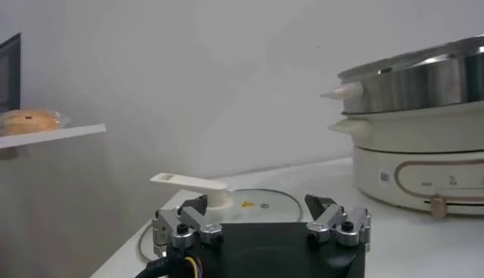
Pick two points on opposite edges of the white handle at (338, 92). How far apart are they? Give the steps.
Real size ≈ 6.8 cm
Edges: (321, 96), (362, 88)
Size in pixels = √((362 − 321)² + (96 − 88)²) = 42 px
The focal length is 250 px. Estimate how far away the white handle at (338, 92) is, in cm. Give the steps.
Depth = focal length × real size / size in pixels = 250 × 6.8 / 42 = 40.5 cm
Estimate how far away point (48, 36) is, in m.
0.79
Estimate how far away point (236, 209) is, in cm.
43.5
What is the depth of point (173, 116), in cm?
77.9
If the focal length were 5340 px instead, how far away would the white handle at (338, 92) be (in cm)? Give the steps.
Depth = focal length × real size / size in pixels = 5340 × 6.8 / 42 = 864.6 cm
